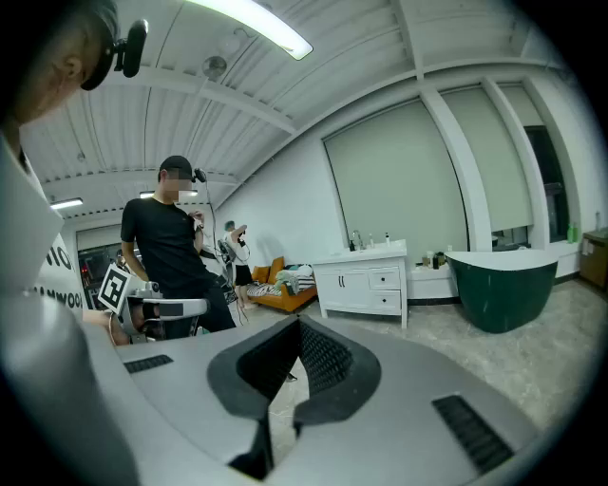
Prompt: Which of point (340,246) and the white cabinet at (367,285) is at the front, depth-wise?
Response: the white cabinet at (367,285)

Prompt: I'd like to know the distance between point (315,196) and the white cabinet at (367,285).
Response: approx. 1.40 meters

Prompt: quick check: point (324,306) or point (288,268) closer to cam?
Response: point (324,306)

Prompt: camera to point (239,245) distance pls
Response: approx. 2.31 meters

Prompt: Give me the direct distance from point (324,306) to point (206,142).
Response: approx. 2.97 meters

